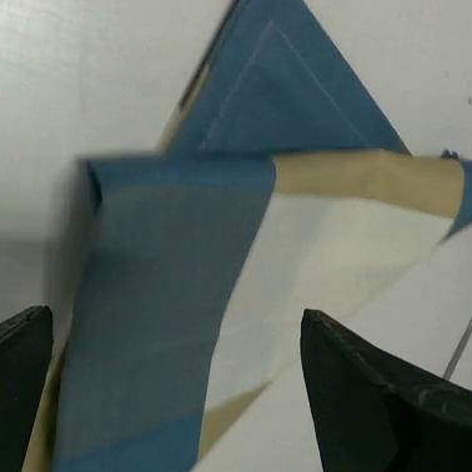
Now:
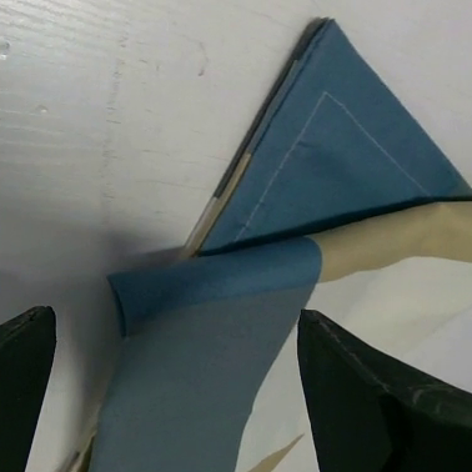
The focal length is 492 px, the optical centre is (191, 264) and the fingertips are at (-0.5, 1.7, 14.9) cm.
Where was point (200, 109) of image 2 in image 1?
[165, 18]
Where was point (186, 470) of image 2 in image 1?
[158, 387]
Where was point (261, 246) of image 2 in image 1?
[222, 158]
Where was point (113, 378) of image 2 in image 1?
[85, 272]
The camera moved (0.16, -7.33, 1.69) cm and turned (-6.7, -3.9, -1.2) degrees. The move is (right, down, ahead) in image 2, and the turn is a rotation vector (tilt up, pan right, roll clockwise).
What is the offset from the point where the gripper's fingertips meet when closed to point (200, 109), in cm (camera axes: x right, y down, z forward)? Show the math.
Same point in image 1: (165, 18)
Lens distortion: small
Without the rotation = (165, 18) rotated by (6.7, 3.9, 1.2) degrees = (204, -59)
Parallax in y = -59 - 109 = -168 px
Pixels from centre = -59 - 264 = -323 px
Depth = (focal length * move down - pixels from centre * move ahead) / parallax = (492 * (-7.33) - (-323) * 1.69) / (-168) = (-3606.36 - (-545.87)) / (-168) = -3060.49 / (-168) = 18.2 cm
Right of the camera = (x - centre x) * depth / focal length = (200 - 191) * 18.2 / 492 = 0.3 cm
Down from the camera = (y - centre y) * depth / focal length = (109 - 264) * 18.2 / 492 = -5.7 cm
Offset = (right, down, depth) - fingertips = (0.3, -5.7, 18.2) - (-0.5, 1.7, 14.9) = (0.8, -7.4, 3.3) cm
Is that point where the fingertips would close? no
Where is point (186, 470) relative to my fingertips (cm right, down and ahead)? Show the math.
Same point in image 1: (158, 387)
Lens distortion: small
Without the rotation = (158, 387) rotated by (6.7, 3.9, 1.2) degrees = (190, 327)
Parallax in y = 327 - 470 = -143 px
Pixels from centre = 327 - 264 = 63 px
Depth = (focal length * move down - pixels from centre * move ahead) / parallax = (492 * (-7.33) - 63 * 1.69) / (-143) = (-3606.36 - 106.47) / (-143) = -3712.83 / (-143) = 26.0 cm
Right of the camera = (x - centre x) * depth / focal length = (186 - 191) * 26.0 / 492 = -0.3 cm
Down from the camera = (y - centre y) * depth / focal length = (470 - 264) * 26.0 / 492 = 10.9 cm
Offset = (right, down, depth) - fingertips = (-0.3, 10.9, 26.0) - (-0.5, 1.7, 14.9) = (0.2, 9.2, 11.1) cm
Is that point where the fingertips would close? no
